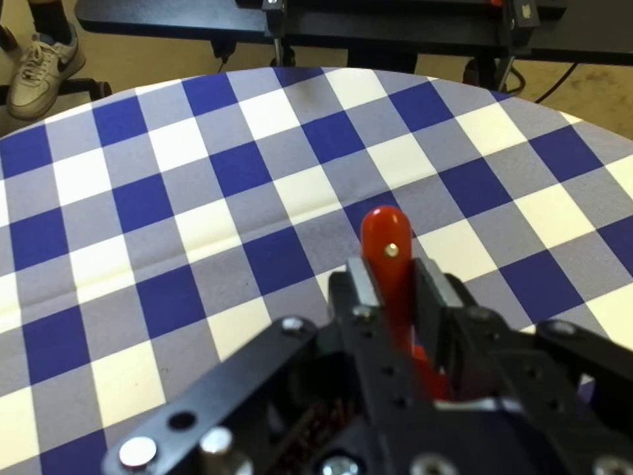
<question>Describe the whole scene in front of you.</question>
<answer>My black gripper is holding a red object with a rounded end and a small metallic dot near its tip, above a surface with a blue, grey and white checked pattern. Beyond the edge of the surface there is dark equipment and a brownish floor. A person's foot in a light-coloured shoe can be seen in the top left corner.</answer>
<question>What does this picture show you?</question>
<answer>It shows a dark gripper holding a rounded red object over a blue and white checked tablecloth.</answer>
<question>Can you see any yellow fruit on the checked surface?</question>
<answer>No, there isn't any.</answer>
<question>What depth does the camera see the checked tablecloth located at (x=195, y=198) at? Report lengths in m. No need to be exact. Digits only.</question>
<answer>0.38</answer>
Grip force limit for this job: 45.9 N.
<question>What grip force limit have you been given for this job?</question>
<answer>45.9 N</answer>
